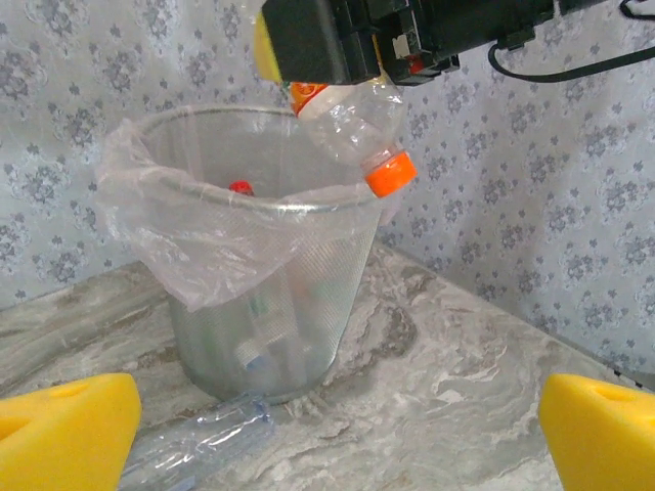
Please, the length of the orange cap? 3.0 centimetres end to end.
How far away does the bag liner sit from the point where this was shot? About 30.3 centimetres from the camera.
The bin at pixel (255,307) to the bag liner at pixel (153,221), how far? roughly 12.0 centimetres
